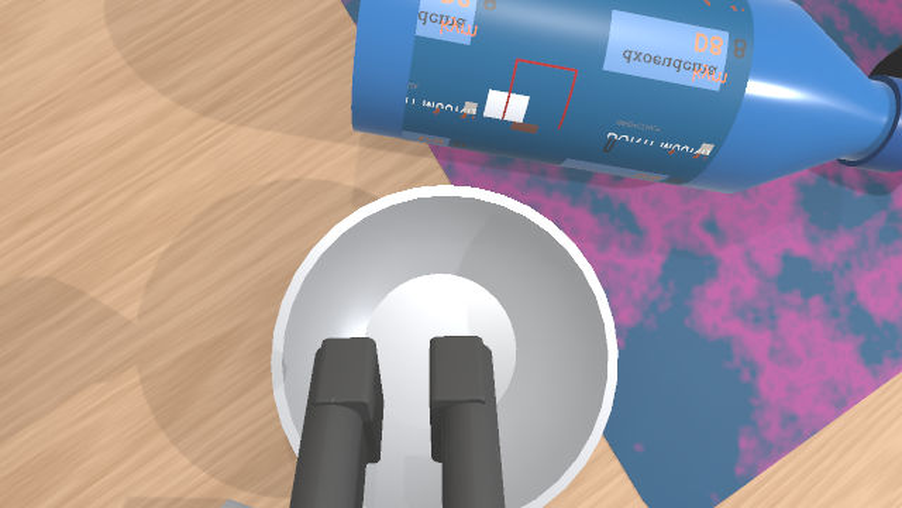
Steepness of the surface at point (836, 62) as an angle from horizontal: 29°
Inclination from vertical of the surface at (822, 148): 32°
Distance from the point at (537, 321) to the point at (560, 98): 7 cm
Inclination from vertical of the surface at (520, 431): 43°
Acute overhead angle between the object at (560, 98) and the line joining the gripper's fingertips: 9°
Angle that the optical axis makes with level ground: 81°
